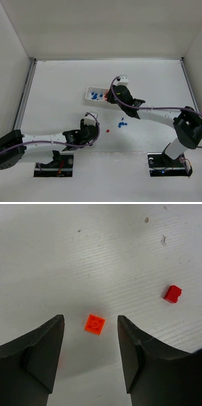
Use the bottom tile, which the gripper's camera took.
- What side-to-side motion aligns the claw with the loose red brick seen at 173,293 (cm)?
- Right 7.8 cm.
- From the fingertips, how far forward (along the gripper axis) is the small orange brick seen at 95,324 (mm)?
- 9 mm.
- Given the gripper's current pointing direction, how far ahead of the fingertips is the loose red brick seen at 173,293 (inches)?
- 1.3 in.
